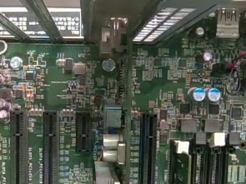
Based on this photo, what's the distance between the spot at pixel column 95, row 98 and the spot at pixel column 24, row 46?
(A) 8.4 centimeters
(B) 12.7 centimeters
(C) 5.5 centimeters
C

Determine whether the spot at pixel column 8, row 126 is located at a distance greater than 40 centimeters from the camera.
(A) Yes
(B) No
B

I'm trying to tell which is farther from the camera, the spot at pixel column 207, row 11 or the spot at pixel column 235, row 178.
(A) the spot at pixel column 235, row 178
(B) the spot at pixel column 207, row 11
A

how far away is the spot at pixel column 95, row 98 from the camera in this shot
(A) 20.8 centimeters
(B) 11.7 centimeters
A

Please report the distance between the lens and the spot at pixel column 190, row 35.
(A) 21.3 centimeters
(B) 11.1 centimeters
A

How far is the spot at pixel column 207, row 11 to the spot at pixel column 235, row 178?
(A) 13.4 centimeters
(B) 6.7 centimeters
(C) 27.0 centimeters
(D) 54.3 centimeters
A

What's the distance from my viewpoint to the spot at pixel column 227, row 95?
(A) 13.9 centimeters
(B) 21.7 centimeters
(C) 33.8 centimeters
B

